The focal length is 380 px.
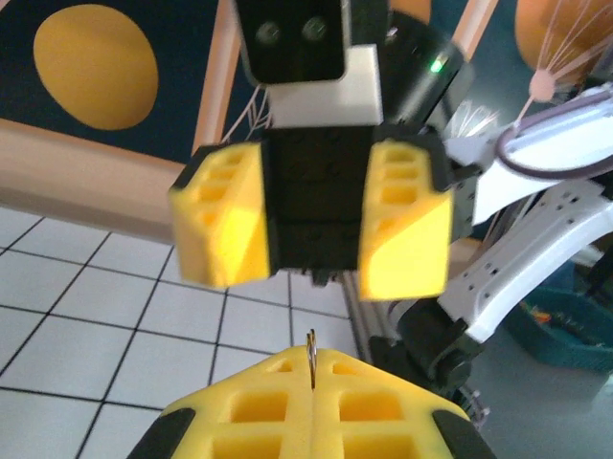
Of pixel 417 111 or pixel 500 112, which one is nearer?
pixel 417 111

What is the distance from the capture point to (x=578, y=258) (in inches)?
47.33

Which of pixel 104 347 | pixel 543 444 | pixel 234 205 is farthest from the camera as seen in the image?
pixel 543 444

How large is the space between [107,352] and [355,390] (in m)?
0.43

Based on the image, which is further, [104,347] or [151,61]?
[151,61]

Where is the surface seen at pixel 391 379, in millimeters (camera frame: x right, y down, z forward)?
(17, 29, 75)

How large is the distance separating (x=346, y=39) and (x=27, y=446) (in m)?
0.40

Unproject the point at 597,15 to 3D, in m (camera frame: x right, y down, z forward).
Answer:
(0.450, -0.333, 0.580)

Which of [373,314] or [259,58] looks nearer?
[259,58]

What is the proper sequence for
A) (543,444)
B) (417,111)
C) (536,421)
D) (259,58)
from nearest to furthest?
(259,58), (417,111), (543,444), (536,421)

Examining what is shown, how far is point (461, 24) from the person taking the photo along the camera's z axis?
573 millimetres

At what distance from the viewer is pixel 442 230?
10.9 cm

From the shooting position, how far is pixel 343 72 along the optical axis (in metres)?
0.15

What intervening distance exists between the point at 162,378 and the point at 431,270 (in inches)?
15.50

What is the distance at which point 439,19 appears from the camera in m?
0.57

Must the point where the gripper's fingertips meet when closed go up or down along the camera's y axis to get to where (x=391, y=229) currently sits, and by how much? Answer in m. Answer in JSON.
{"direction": "up", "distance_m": 0.035}

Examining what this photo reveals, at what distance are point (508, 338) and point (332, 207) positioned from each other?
666 mm

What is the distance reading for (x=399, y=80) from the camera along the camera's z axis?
218 mm

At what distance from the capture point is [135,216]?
68.8 centimetres

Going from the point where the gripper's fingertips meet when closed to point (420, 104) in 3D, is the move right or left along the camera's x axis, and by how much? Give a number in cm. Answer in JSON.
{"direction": "right", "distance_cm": 6.7}

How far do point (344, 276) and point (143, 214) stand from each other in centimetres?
38.6

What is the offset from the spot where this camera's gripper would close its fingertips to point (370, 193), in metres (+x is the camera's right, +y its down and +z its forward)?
(0.018, -0.046, 0.021)

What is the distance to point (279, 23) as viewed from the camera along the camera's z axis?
5.63 inches

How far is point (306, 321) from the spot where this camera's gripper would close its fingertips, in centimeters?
48.7

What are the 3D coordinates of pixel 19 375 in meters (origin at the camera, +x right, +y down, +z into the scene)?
(-0.283, 0.143, 0.372)

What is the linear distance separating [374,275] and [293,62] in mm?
99

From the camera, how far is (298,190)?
0.567 feet
